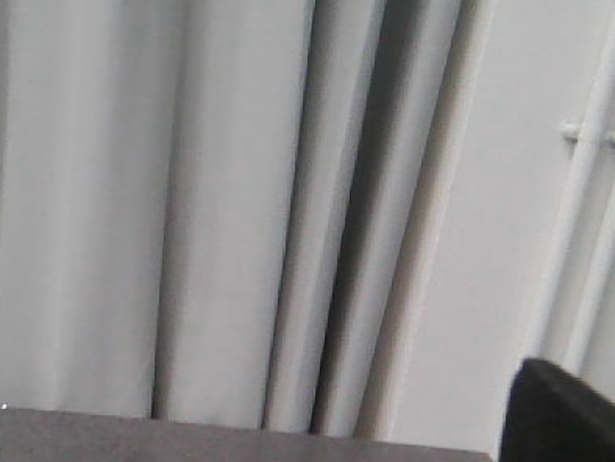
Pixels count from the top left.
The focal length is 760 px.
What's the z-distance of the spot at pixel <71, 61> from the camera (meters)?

0.66 meters.

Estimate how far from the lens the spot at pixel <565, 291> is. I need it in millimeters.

777 millimeters.

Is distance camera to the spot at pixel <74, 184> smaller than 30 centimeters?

No.

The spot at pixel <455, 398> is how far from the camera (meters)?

0.80 meters.

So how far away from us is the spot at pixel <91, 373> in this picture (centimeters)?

72 centimeters.

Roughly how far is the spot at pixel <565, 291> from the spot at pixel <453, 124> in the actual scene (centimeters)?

20 centimeters.

